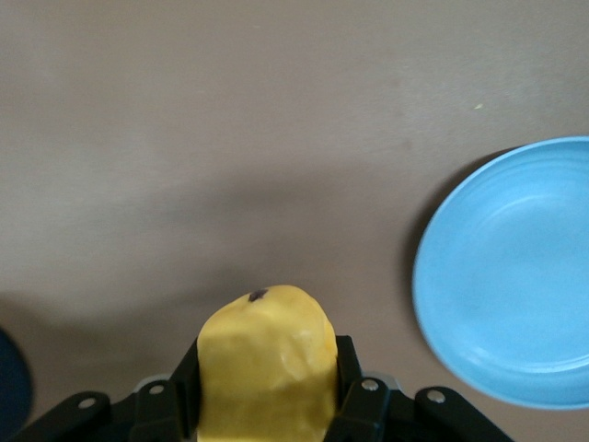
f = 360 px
**I need the actual distance from pixel x=28, y=261 to pixel x=218, y=27, not the on-screen one. (Unit: centimeters)**
27.2

**Point to a flat light-blue plate.**
x=515, y=277

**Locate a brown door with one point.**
no brown door in view

